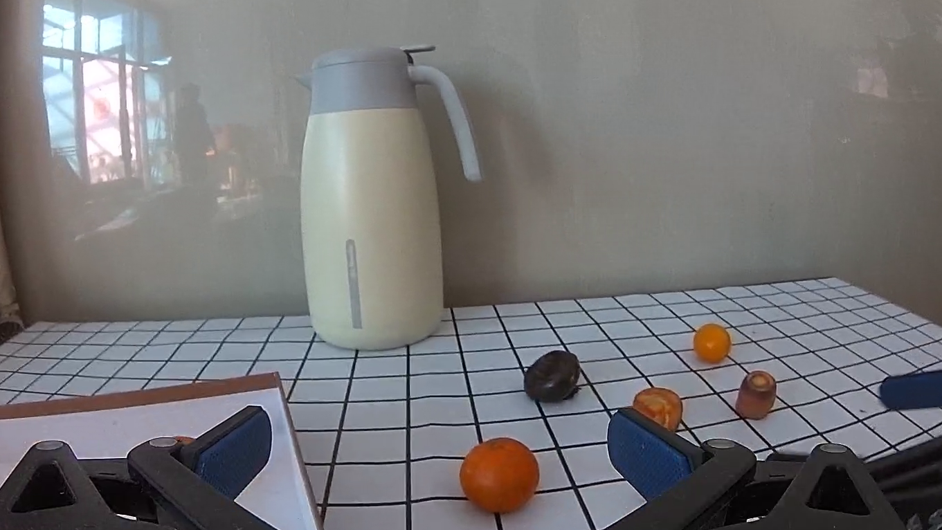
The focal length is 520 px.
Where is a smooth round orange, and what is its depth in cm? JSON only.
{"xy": [500, 475], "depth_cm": 24.8}
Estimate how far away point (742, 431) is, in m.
0.301
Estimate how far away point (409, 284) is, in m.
0.461
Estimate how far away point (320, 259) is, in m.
0.452
